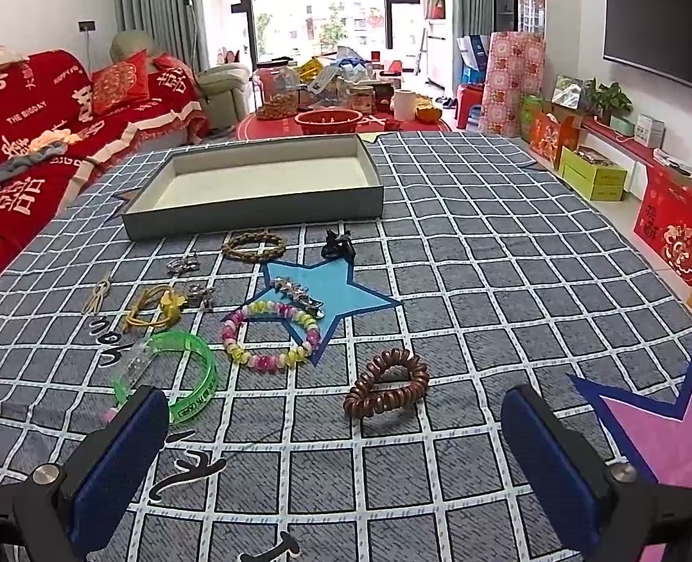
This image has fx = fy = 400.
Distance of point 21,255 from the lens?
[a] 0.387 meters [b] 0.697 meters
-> a
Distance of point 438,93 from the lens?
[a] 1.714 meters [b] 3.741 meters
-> b
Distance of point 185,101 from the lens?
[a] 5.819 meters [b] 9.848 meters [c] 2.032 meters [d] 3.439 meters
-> c
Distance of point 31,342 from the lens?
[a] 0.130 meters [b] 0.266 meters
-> b
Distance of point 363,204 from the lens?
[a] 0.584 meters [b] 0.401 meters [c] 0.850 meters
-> b
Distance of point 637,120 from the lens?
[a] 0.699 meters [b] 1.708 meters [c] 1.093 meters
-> b
